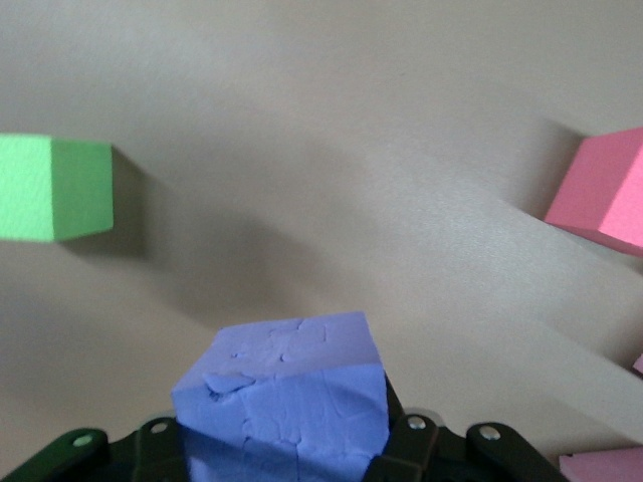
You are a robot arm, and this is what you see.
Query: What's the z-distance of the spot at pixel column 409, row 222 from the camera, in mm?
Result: about 268 millimeters
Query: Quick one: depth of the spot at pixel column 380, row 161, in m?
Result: about 0.263 meters
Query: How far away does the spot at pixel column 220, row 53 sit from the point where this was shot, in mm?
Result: about 258 millimeters
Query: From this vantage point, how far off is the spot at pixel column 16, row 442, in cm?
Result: about 31.0 centimeters
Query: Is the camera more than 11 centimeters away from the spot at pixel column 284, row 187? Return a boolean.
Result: true
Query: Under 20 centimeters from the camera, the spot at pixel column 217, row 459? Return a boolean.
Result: true
